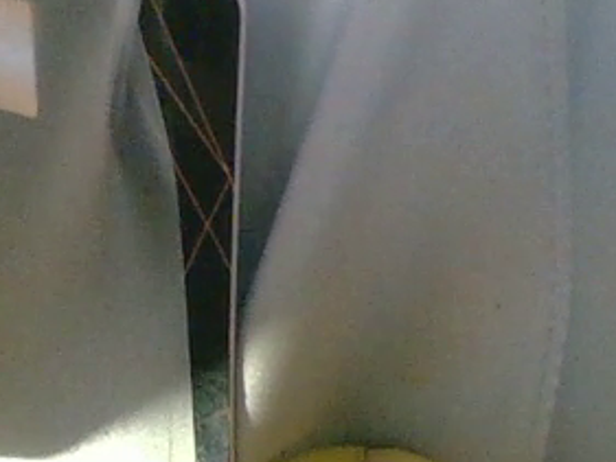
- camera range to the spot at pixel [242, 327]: 8.3 cm
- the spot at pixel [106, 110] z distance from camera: 7.9 cm
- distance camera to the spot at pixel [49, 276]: 9.2 cm
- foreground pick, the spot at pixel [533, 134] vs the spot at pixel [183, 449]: the spot at pixel [533, 134]
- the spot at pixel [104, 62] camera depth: 7.7 cm
